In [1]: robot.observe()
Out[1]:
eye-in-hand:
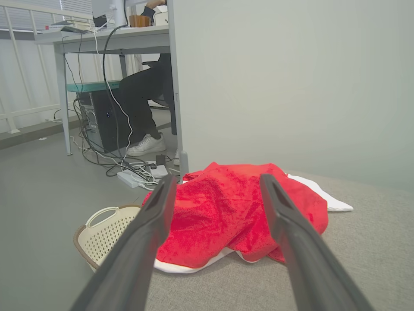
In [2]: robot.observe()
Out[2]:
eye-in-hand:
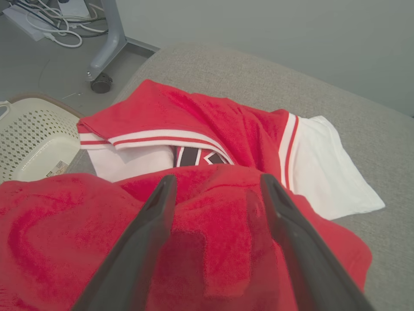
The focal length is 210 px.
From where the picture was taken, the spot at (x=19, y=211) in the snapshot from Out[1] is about 105 centimetres away.
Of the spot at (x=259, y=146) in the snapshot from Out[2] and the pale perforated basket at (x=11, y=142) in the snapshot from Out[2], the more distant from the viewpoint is the pale perforated basket at (x=11, y=142) in the snapshot from Out[2].
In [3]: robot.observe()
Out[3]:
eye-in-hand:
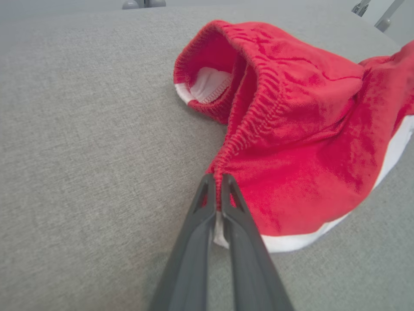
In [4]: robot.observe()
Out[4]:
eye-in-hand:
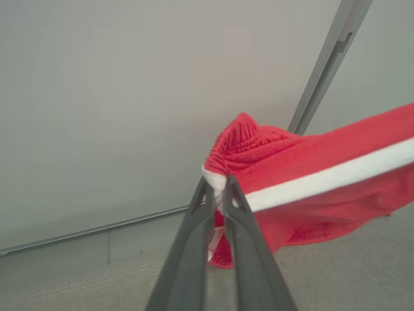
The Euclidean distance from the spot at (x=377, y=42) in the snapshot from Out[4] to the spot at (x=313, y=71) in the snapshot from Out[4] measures 13 centimetres.
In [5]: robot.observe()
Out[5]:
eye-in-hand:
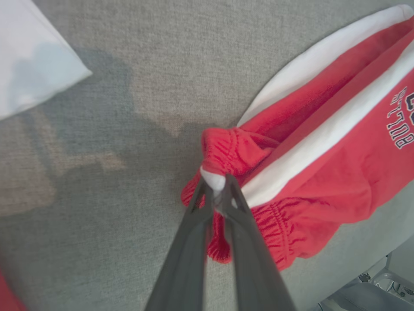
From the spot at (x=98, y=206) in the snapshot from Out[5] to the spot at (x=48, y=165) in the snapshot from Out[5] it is 3 centimetres.
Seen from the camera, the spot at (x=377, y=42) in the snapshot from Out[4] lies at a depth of 33 centimetres.
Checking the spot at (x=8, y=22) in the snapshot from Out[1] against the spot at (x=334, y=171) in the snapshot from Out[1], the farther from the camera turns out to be the spot at (x=8, y=22) in the snapshot from Out[1].
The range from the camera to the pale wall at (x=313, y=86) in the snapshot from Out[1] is 66 centimetres.
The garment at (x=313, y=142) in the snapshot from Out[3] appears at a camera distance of 15 centimetres.
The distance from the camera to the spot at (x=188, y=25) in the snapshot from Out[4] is 25 centimetres.
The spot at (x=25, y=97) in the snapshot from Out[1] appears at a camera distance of 201 centimetres.
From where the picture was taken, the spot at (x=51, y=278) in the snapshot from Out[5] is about 12 centimetres away.
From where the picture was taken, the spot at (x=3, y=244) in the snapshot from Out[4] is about 47 centimetres away.
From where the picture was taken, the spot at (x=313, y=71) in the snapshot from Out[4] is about 34 centimetres away.
